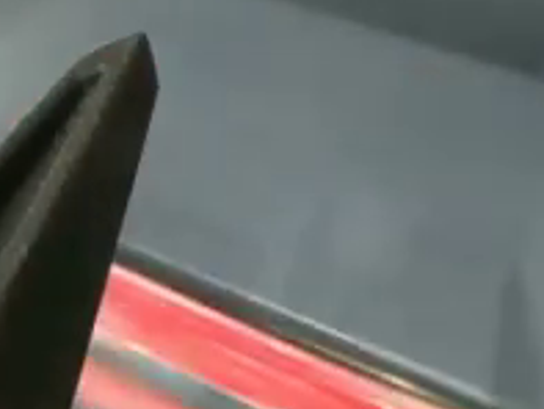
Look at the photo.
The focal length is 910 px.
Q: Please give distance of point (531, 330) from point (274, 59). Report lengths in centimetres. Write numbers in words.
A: seventeen centimetres
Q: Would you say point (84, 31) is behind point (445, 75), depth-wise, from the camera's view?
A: yes
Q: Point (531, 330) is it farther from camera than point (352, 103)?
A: no
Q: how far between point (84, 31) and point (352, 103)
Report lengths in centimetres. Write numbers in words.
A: fourteen centimetres
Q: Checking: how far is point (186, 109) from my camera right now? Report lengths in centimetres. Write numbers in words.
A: forty-two centimetres
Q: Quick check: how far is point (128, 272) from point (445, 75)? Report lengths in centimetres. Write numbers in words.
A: sixteen centimetres
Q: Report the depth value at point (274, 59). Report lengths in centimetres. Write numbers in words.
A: forty-two centimetres
